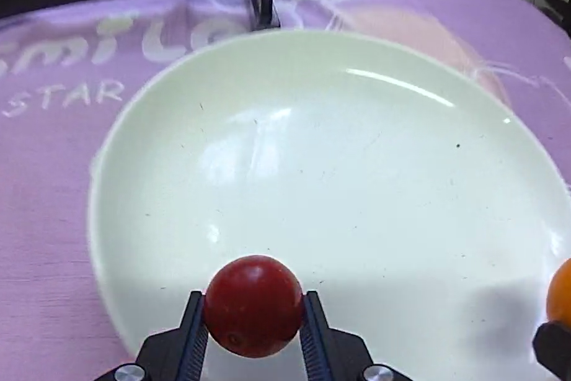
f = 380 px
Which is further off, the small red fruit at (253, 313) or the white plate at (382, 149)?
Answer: white plate
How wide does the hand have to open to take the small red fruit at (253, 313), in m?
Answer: 0.031
